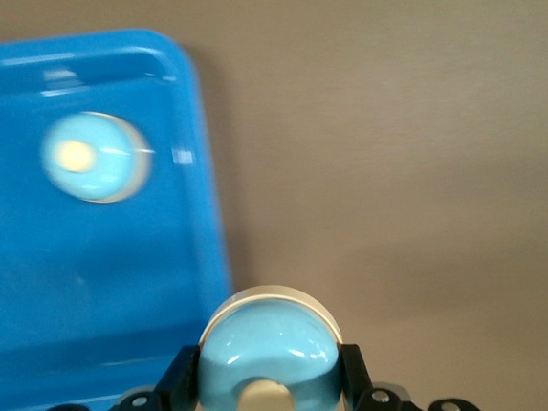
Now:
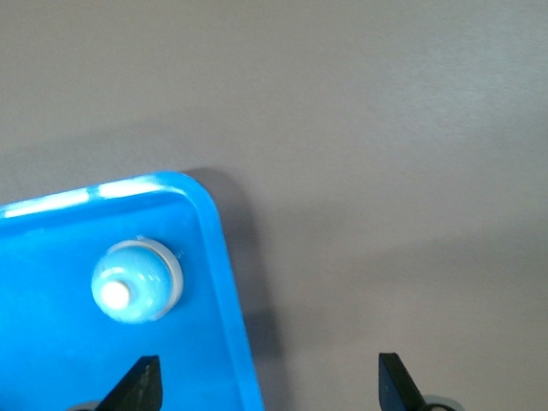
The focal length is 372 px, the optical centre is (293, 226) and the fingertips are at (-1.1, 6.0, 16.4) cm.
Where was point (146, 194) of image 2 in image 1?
[121, 55]
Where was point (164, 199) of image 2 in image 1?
[139, 64]
